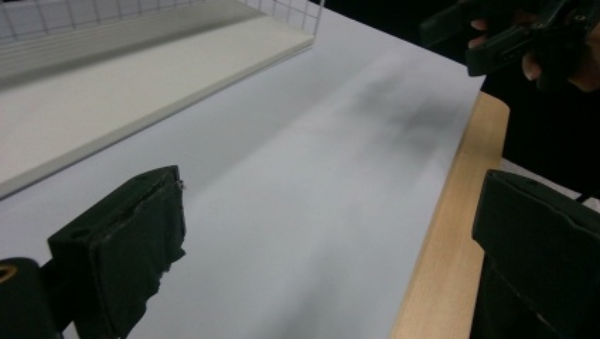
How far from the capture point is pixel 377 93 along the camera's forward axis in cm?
37.6

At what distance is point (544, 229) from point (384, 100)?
0.319 m

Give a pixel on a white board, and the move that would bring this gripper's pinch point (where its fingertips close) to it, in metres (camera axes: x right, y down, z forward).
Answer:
(106, 106), offset (-0.161, -0.057, 0.126)

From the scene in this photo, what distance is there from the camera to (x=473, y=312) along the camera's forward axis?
0.720ft

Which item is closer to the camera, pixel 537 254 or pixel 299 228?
pixel 537 254

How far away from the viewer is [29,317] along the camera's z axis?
48 millimetres

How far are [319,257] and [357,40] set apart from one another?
398mm

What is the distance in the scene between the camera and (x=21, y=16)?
12.36 inches

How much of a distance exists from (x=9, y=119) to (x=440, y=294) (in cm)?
32.5

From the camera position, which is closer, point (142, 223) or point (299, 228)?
point (142, 223)

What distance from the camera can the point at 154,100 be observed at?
0.842ft

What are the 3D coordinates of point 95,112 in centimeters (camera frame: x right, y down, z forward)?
(-15.5, -4.4, 23.1)

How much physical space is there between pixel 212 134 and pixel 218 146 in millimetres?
14

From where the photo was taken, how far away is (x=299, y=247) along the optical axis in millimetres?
202

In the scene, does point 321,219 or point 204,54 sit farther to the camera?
point 204,54

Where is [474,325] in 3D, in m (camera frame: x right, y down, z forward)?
(0.121, 0.108, 0.212)

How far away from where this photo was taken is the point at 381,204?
0.247 meters

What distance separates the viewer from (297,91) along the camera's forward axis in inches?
13.46
